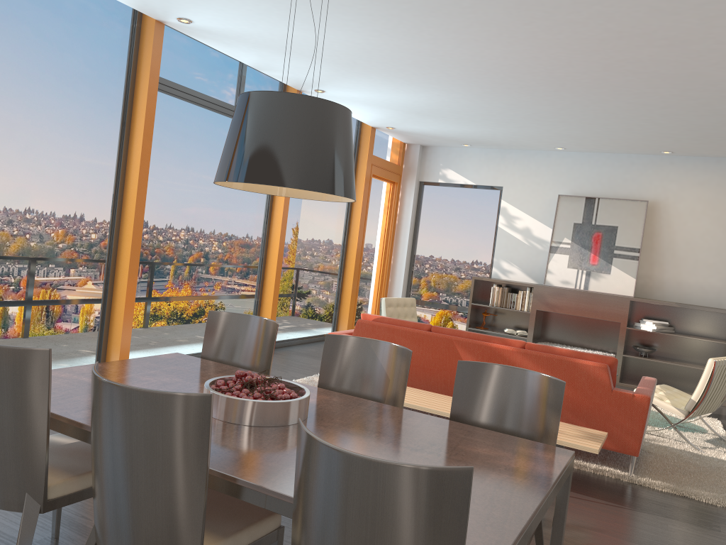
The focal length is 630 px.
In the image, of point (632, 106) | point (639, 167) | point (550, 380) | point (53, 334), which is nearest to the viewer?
point (550, 380)

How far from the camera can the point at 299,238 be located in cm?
818

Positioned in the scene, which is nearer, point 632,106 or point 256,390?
point 256,390

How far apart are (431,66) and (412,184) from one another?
4438 mm

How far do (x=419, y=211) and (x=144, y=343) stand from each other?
217 inches

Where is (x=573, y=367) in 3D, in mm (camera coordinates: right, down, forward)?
(1507, 718, 4506)

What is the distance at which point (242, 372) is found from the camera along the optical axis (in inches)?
101

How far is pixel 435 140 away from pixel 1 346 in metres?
8.26

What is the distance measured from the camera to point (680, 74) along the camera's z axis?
5.22 m

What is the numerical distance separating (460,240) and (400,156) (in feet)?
5.45

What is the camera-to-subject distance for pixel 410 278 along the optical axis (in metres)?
10.4

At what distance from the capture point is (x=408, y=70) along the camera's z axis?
606 centimetres

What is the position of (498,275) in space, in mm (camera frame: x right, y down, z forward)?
(2091, 134, 9682)

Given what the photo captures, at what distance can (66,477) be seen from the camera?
2251mm

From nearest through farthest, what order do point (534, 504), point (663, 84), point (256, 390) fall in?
1. point (534, 504)
2. point (256, 390)
3. point (663, 84)

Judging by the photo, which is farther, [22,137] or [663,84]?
[663,84]

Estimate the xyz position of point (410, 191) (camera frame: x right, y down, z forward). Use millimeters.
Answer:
(780, -1222, 10250)

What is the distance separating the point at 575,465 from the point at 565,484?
230 cm

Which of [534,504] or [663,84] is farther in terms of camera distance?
[663,84]

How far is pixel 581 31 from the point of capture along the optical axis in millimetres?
4540

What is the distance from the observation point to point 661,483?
4.36 metres

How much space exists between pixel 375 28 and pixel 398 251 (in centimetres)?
560

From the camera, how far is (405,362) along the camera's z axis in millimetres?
2990
